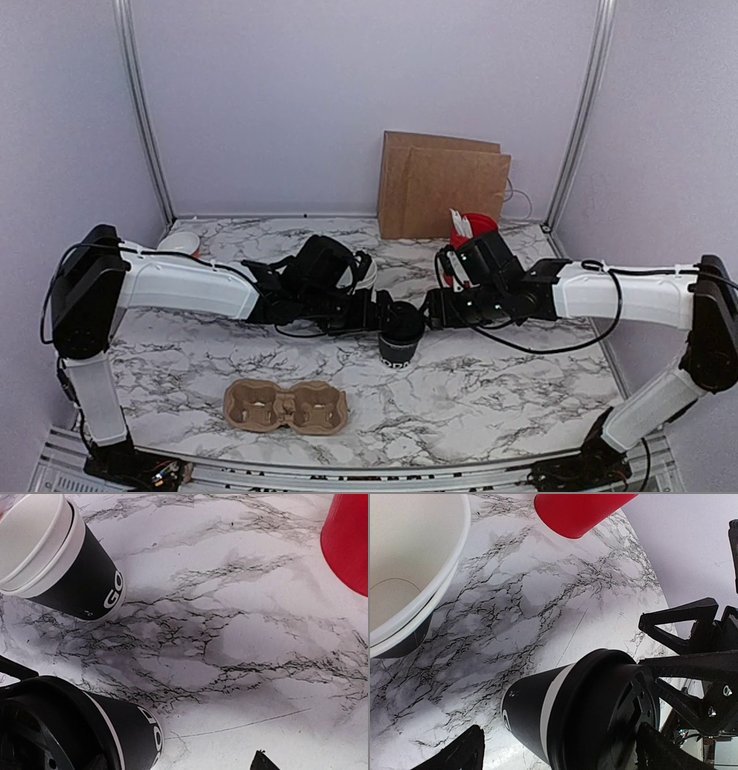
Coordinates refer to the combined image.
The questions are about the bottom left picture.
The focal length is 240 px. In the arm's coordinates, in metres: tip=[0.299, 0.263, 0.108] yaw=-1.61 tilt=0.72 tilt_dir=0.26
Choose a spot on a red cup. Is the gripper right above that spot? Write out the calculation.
Red cup: at (365, 537)
Spot straight below the gripper: (209, 736)
Gap right in the image: about 0.135 m
Gap up in the image: about 0.134 m
Image right, in the arm's axes = (cos(yaw), sin(yaw)) = (cos(-1.61), sin(-1.61)) = (-0.039, -0.999)
Image up, in the arm's axes = (-sin(yaw), cos(yaw)) = (0.999, -0.039)
Move = gap right * image right + gap up * image up = 0.135 * (-0.039, -0.999) + 0.134 * (0.999, -0.039) = (0.129, -0.140) m
New position = tip + move = (0.299, 0.263) + (0.129, -0.140) = (0.428, 0.123) m
Length of the move = sqrt(0.129^2 + (-0.140)^2) = 0.190 m
Lined up (within 0.02 m)? 0.190 >= 0.02, so no
